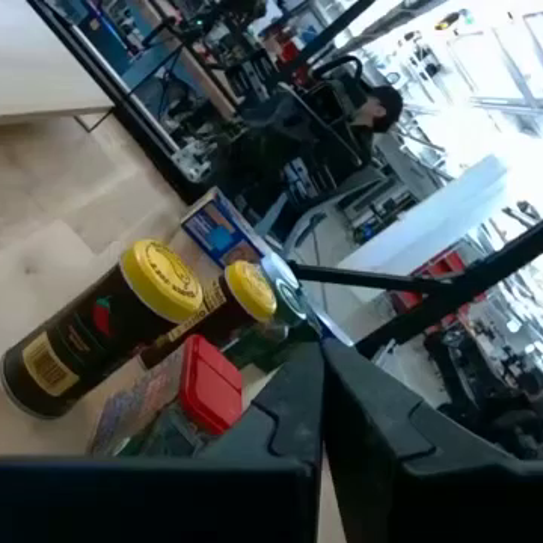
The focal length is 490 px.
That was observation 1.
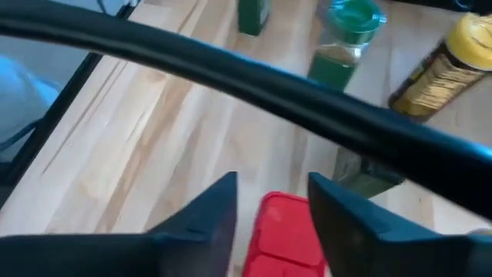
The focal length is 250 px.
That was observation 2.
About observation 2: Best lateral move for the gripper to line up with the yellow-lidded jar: right.
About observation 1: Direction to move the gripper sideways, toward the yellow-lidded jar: left.
